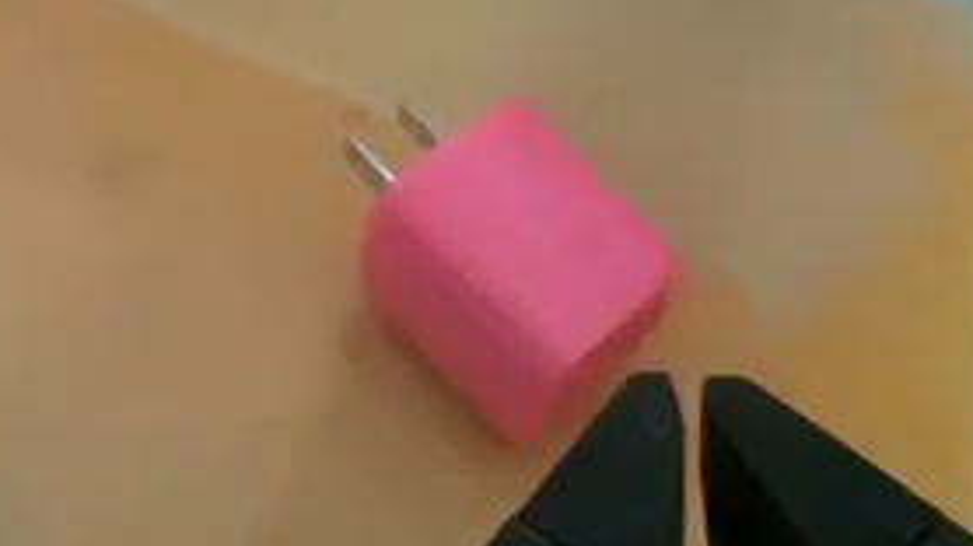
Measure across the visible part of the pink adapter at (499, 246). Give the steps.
Physical size ≈ 3.9 cm
Endpoints: (408, 338), (586, 160)
Size in the image = √((586 − 408)² + (338 − 160)²) = 252 px
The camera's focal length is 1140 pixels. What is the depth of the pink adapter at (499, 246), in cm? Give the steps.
Distance = focal length × physical size ÷ size in the image = 1140 × 3.9 ÷ 252 = 17.6 cm
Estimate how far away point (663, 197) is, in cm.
22.0
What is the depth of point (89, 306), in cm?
17.8
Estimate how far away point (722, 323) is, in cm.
20.9
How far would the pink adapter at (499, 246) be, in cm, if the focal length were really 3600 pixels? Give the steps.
Distance = focal length × physical size ÷ size in the image = 3600 × 3.9 ÷ 252 = 55.7 cm
